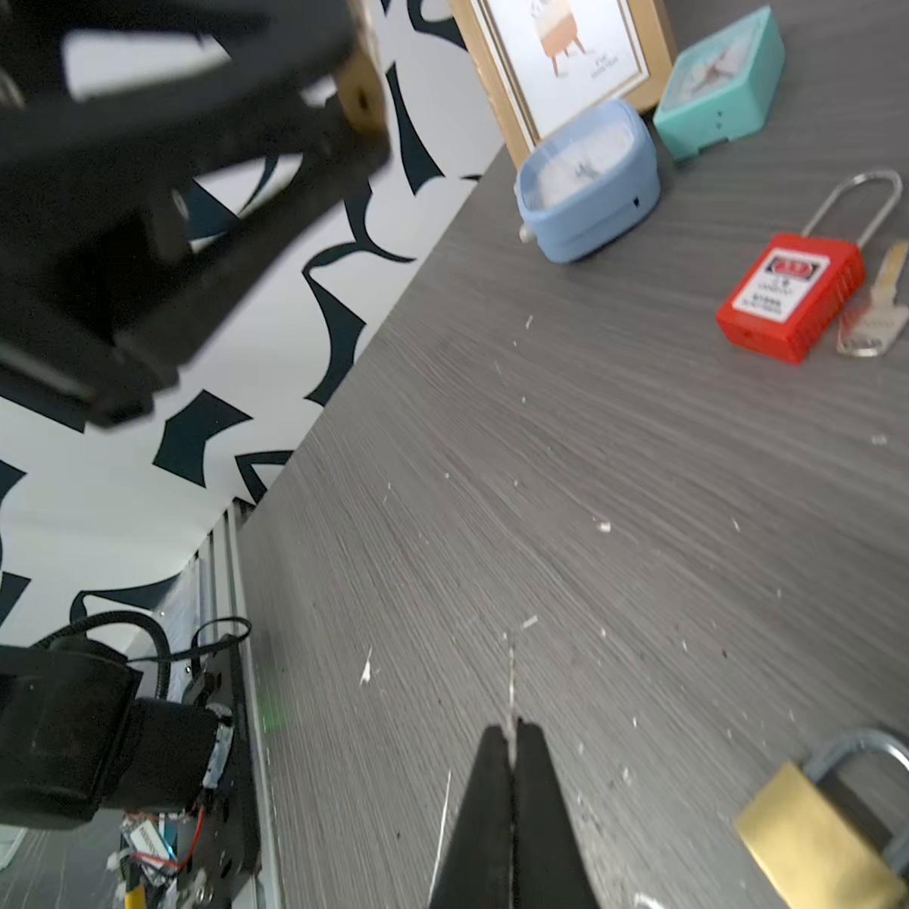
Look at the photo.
Input: To drag the padlock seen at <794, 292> away from the centre of the photo, which way should it be pulled, right or left?
Output: Right
Input: If the hand sits mid-frame, which side of it, right or left, has more room to spare because of the padlock?
Output: Left
Input: To drag the thin silver key seen at <870, 326> away from the centre of the photo, which way should it be pulled, left or right?
Output: Right
Input: If this image were split down the middle into two tiles, which tile would lack the thin silver key seen at <870, 326>, right or left?
Output: Left
